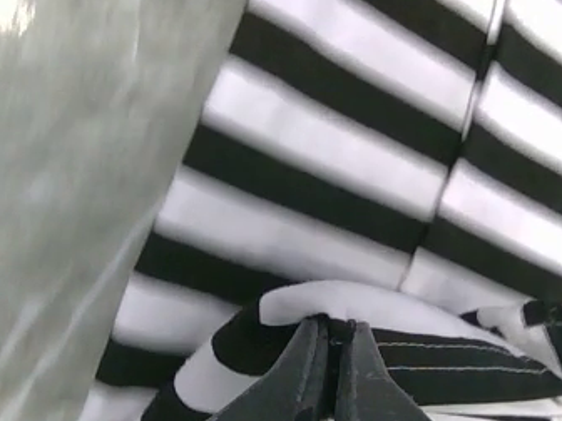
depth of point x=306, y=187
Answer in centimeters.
24.2
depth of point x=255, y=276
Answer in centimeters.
24.1
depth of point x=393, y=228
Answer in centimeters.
25.7
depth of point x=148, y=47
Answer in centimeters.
21.6
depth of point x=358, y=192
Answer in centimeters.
24.9
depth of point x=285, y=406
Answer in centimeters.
9.2
